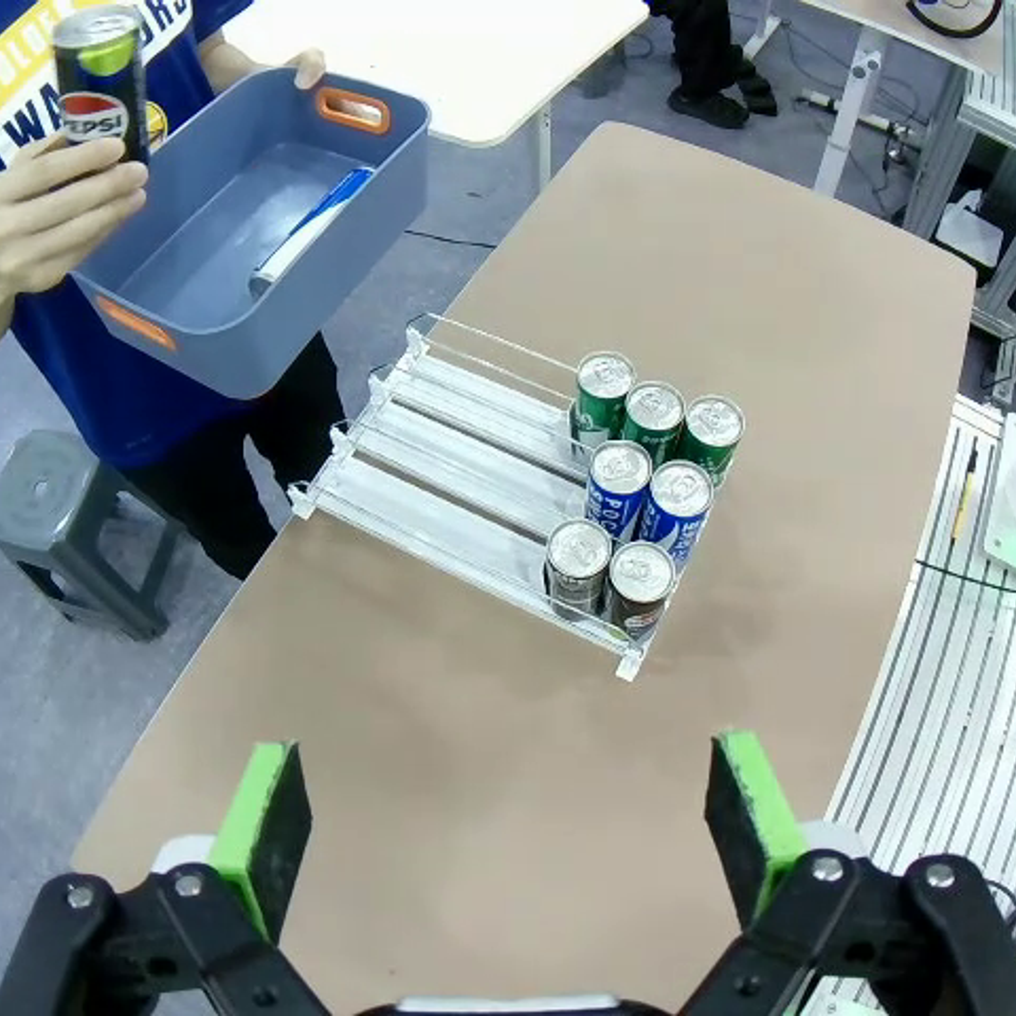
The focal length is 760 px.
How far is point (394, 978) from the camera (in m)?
0.567
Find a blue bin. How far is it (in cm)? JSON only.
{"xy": [244, 170], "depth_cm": 62.3}
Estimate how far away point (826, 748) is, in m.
0.641
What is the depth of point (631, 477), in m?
0.610
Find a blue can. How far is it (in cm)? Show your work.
Pixel: (678, 506)
Endpoints: (646, 501), (704, 521)
Size in pixels = √((704 - 646)² + (521 - 501)²) = 61 px
Real size ≈ 5.1 cm
Depth = focal length × real size / size in pixels = 760 × 5.1 / 61 = 63.5 cm
